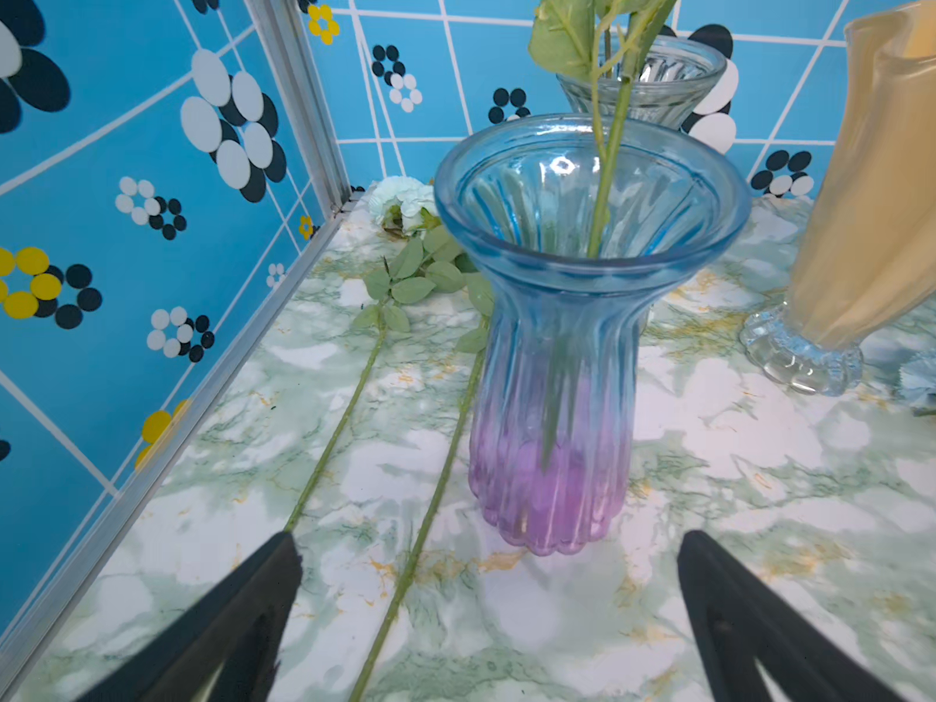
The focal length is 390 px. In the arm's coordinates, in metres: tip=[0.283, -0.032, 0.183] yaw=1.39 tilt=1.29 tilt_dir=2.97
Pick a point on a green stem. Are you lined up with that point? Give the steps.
Green stem: at (401, 586)
Going straight down, the gripper lands at: (489, 677)
Gap right in the image ≈ -0.054 m
Gap up in the image ≈ 0.042 m
Image right, in the arm's axes = (cos(yaw), sin(yaw)) = (cos(1.39), sin(1.39)) = (0.180, 0.984)
Image up, in the arm's axes = (-sin(yaw), cos(yaw)) = (-0.984, 0.180)
Move = gap right * image right + gap up * image up = -0.054 * (0.180, 0.984) + 0.042 * (-0.984, 0.180) = (-0.051, -0.046) m
Goal = tip + move = (0.283, -0.032) + (-0.051, -0.046) = (0.232, -0.078) m
Distance to move = sqrt((-0.051)^2 + (-0.046)^2) = 0.069 m
Lined up (within 0.02 m)? 0.069 >= 0.02, so no
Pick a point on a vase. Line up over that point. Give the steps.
Vase: at (920, 200)
Going straight down, the gripper lands at: (489, 677)
Gap right in the image ≈ 0.241 m
Gap up in the image ≈ 0.166 m
Image right, in the arm's axes = (cos(yaw), sin(yaw)) = (cos(1.39), sin(1.39)) = (0.180, 0.984)
Image up, in the arm's axes = (-sin(yaw), cos(yaw)) = (-0.984, 0.180)
Move = gap right * image right + gap up * image up = 0.241 * (0.180, 0.984) + 0.166 * (-0.984, 0.180) = (-0.120, 0.267) m
Goal = tip + move = (0.283, -0.032) + (-0.120, 0.267) = (0.163, 0.235) m
Distance to move = sqrt((-0.120)^2 + 0.267^2) = 0.293 m
Lined up before moving (within 0.02 m)? 0.293 >= 0.02, so no
